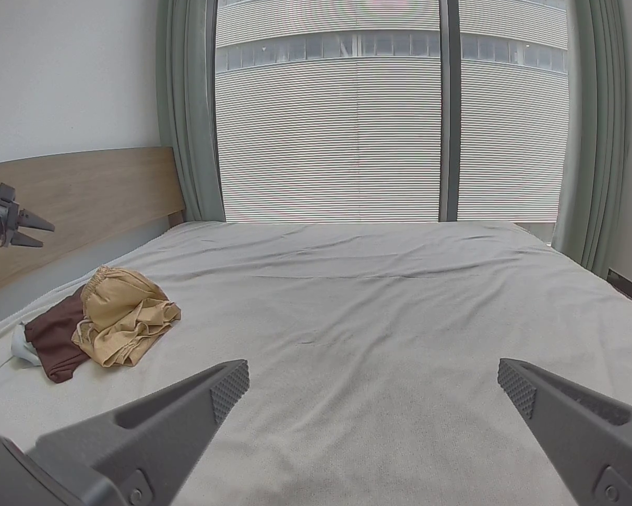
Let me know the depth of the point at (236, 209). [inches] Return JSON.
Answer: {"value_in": 67.7}
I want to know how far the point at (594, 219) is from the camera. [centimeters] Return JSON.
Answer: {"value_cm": 101.9}
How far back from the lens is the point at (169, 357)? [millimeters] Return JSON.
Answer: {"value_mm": 558}
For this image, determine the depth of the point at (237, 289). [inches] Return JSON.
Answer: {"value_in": 32.6}
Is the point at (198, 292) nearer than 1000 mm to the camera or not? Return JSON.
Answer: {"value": true}
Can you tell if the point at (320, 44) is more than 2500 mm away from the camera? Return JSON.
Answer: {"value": false}
